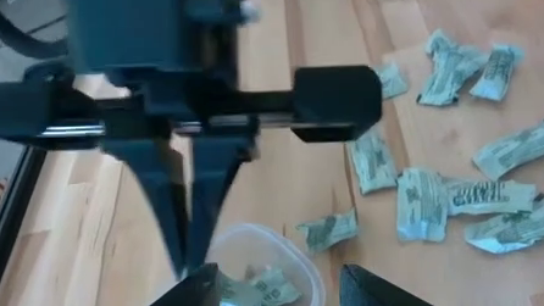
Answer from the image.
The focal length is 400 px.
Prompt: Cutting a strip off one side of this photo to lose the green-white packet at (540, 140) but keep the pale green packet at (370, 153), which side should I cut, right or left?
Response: right

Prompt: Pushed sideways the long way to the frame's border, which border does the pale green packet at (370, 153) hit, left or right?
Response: left

